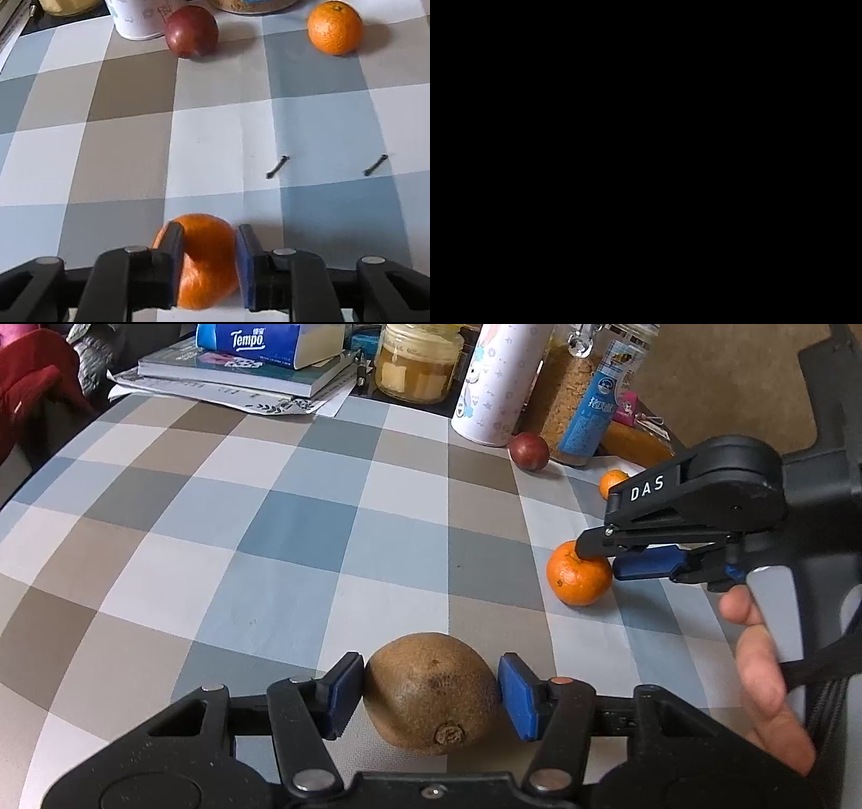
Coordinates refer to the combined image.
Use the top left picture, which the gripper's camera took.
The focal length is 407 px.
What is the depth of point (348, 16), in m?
0.245
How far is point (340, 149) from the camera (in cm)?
22.0
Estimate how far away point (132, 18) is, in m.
0.297
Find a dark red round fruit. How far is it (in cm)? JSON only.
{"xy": [191, 30], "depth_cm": 26.8}
